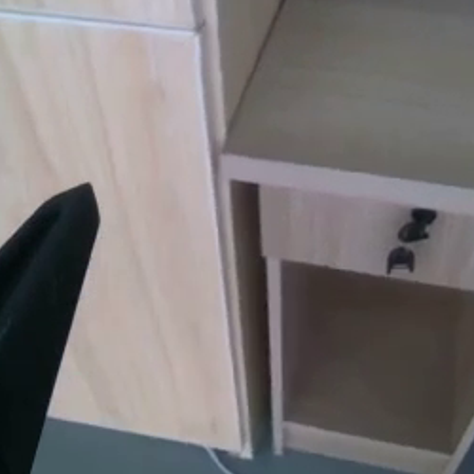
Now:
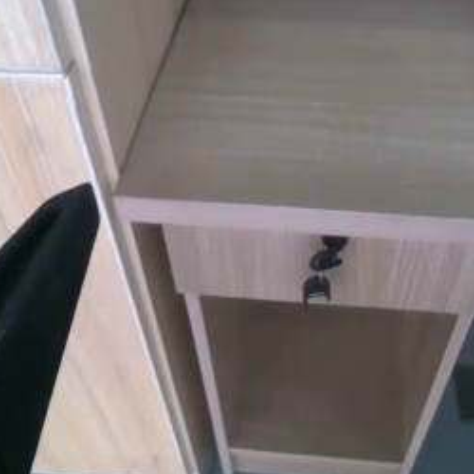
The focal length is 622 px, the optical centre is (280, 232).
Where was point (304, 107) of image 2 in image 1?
[402, 87]
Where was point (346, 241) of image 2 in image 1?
[434, 216]
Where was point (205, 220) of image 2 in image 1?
[304, 184]
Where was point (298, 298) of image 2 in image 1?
[381, 269]
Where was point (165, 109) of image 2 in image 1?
[270, 79]
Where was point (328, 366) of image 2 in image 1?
[386, 354]
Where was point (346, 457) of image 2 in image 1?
[397, 443]
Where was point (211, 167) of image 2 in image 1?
[312, 135]
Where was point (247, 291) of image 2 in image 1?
[330, 259]
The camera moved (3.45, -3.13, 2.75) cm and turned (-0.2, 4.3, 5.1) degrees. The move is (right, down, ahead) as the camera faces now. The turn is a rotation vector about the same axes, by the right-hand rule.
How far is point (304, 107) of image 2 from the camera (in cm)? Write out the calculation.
In image 1: (402, 87)
Lens distortion: small
Without the rotation = (402, 87) rotated by (0.2, -4.3, -5.1) degrees = (341, 78)
Shift in x = 341 - 304 = 37 px
Pixels from centre = 341 - 280 = 61 px
Depth = (focal length * move right - pixels from centre * move ahead) / shift = (622 * 3.45 - 61 * 2.75) / 37 = (2145.9 - 167.75) / 37 = 1978.15 / 37 = 53.5 cm
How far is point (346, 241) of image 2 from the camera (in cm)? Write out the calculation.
In image 1: (434, 216)
Lens distortion: small
Without the rotation = (434, 216) rotated by (0.2, -4.3, -5.1) degrees = (383, 203)
Shift in y = 203 - 241 = -38 px
Pixels from centre = 203 - 232 = -29 px
Depth = (focal length * move down - pixels from centre * move ahead) / shift = (622 * (-3.13) - (-29) * 2.75) / (-38) = (-1946.86 - (-79.75)) / (-38) = -1867.11 / (-38) = 49.1 cm
